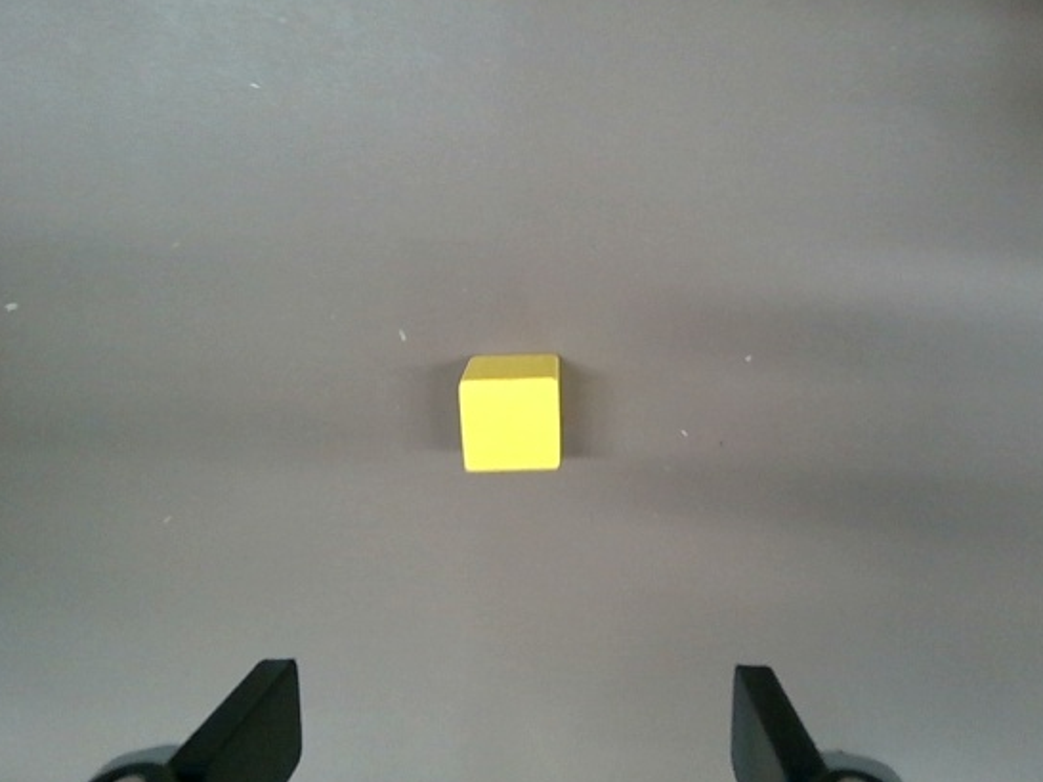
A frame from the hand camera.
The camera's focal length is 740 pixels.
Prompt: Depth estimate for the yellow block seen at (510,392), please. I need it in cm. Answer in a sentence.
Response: The camera is separated from the yellow block seen at (510,392) by 37.0cm.

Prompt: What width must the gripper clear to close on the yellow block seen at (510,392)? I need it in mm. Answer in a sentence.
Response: Width-wise, the yellow block seen at (510,392) comes in at 49mm.

